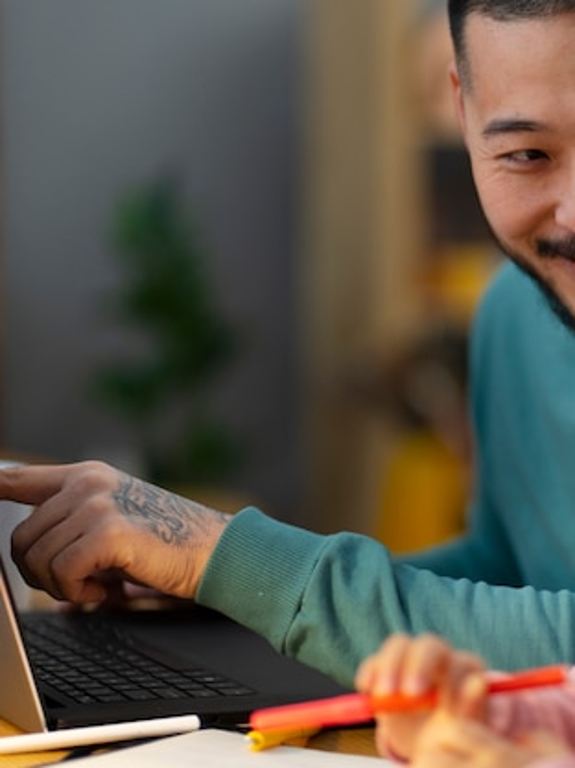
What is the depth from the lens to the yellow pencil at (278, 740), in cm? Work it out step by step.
Edge pixels: (246, 736), (318, 733)
Physical size across the view ~ 3.7 cm
Apparent size = sqrt((318 - 246)**2 + (736 - 733)**2) = 72 px
Focal length ~ 4120 px
Depth = focal length * physical size / apparent size = 4120 * 3.7 / 72 = 211.7 cm
